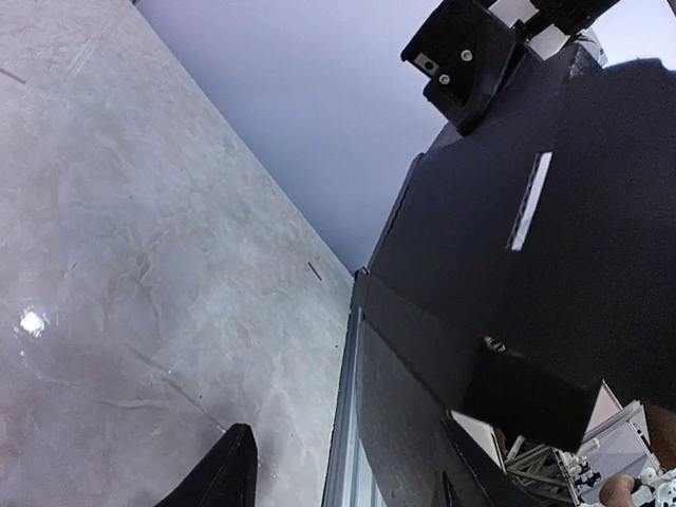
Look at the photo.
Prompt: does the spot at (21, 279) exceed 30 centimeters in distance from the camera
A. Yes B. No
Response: B

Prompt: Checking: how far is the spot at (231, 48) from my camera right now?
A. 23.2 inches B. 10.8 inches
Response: A

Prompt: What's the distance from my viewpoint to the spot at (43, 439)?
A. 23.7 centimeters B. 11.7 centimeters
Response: B

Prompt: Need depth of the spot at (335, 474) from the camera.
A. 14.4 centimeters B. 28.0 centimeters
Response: B

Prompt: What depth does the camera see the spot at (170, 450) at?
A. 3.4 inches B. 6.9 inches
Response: B

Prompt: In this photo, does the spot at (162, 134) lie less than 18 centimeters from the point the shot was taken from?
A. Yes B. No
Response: B

